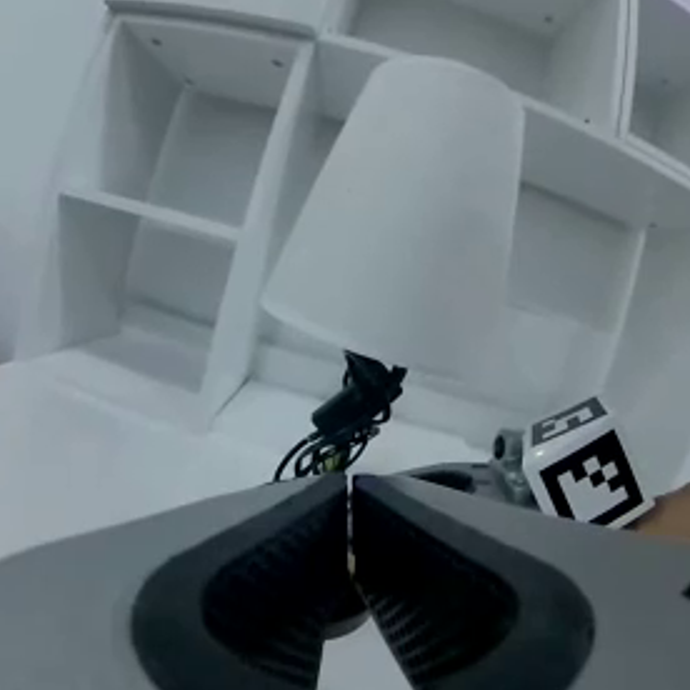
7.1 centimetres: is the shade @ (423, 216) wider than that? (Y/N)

Y

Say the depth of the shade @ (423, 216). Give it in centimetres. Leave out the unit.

18.2

